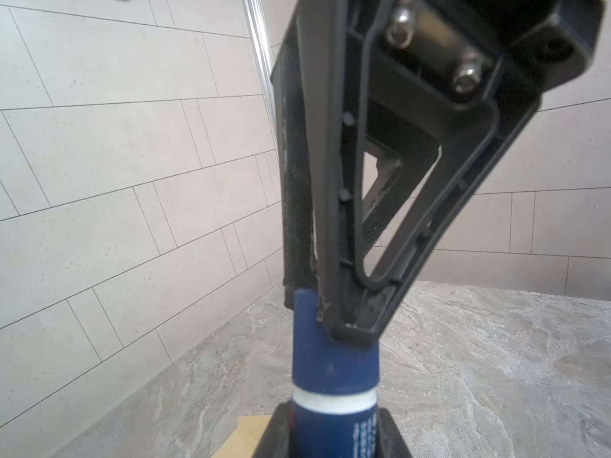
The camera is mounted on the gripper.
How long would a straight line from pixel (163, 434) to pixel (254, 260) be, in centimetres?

Around 41.9 centimetres

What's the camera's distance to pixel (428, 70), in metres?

Around 0.077 metres

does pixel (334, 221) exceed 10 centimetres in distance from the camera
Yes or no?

No

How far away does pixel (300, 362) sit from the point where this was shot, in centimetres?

Around 7.7 centimetres

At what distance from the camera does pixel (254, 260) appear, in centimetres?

Around 79.1 centimetres

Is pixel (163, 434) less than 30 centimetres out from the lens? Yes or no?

No

